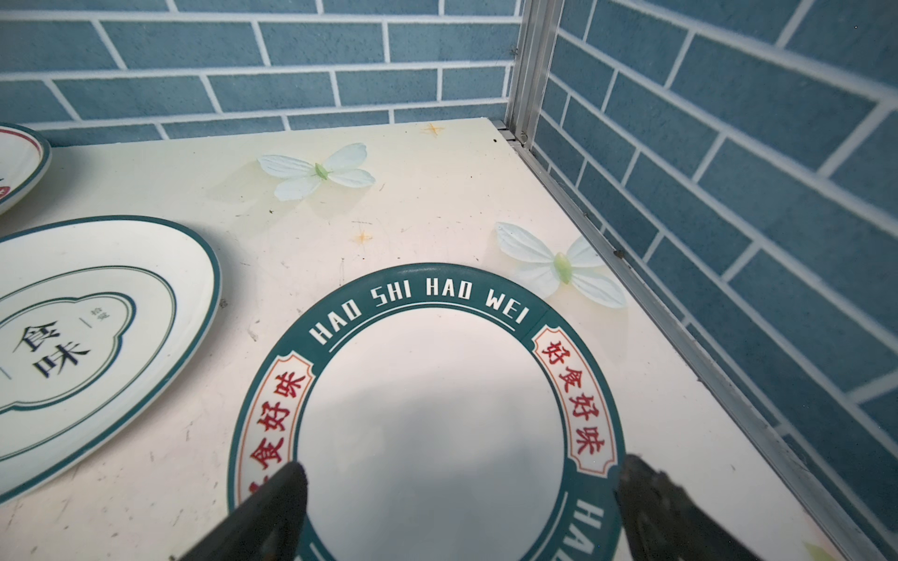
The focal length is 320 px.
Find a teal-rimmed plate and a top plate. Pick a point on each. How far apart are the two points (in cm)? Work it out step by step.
Teal-rimmed plate: at (431, 392), depth ≈ 18.1 cm
Top plate: at (110, 285), depth ≈ 20.3 cm
Offset across the image ≈ 21.7 cm
Depth offset = 20.3 − 18.1 = 2.2 cm
Total distance = √(offset across the image² + depth offset²) = √(21.7² + 2.2²) = 21.8 cm
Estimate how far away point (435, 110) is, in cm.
42.4
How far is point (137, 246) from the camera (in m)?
0.219
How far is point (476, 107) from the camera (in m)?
0.440
